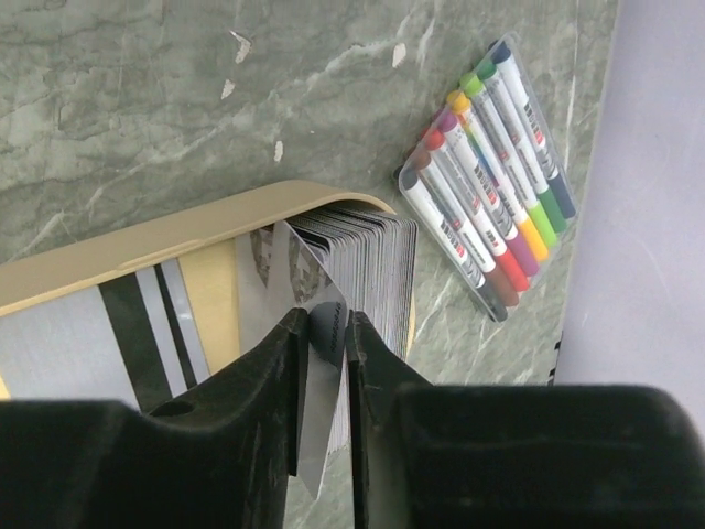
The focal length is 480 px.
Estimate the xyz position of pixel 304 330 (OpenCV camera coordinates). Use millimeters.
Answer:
(-14, 19, 140)

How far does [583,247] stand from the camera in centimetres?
43.8

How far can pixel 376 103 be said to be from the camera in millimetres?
219

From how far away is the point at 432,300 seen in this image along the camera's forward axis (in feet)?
0.945

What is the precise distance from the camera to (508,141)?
0.267m

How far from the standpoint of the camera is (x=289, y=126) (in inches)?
7.70

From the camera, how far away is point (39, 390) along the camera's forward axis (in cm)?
15.9

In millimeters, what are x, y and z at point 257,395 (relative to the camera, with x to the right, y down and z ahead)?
(-16, 22, 80)

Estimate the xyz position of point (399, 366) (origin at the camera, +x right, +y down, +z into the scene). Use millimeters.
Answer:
(9, 21, 97)

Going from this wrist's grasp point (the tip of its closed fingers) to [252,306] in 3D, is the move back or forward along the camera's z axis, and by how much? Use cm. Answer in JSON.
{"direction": "forward", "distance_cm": 3.3}

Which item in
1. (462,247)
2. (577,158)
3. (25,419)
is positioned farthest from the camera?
(577,158)

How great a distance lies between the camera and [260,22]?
0.176 meters

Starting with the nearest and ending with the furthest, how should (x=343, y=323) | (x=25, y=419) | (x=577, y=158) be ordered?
(x=25, y=419) → (x=343, y=323) → (x=577, y=158)

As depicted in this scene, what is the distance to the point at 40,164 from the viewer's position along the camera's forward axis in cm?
14.7

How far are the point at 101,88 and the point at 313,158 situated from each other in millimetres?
86

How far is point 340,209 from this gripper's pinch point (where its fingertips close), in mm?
48

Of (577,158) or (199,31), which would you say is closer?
(199,31)

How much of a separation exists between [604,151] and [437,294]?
228mm

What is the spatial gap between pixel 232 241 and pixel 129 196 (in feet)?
0.132

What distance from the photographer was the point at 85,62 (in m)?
0.146

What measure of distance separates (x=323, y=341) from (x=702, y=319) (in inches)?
14.48

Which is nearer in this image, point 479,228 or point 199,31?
point 199,31

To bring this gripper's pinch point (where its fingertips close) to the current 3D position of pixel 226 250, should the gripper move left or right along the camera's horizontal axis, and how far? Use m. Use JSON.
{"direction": "left", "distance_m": 0.041}

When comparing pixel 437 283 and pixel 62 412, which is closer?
pixel 62 412

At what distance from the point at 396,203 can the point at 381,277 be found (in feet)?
0.286

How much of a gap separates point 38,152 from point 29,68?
2.4cm

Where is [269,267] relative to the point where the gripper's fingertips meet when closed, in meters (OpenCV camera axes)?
(-0.021, -0.017, 0.015)
